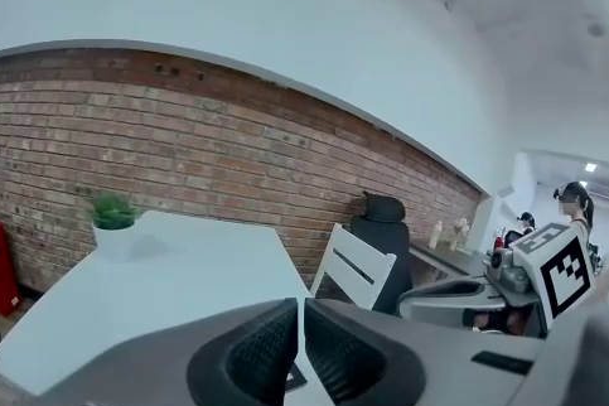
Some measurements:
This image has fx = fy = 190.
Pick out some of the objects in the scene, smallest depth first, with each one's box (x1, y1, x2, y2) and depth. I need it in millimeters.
1. white wooden chair: [310, 223, 396, 309], 777 mm
2. black office chair: [351, 192, 412, 315], 1011 mm

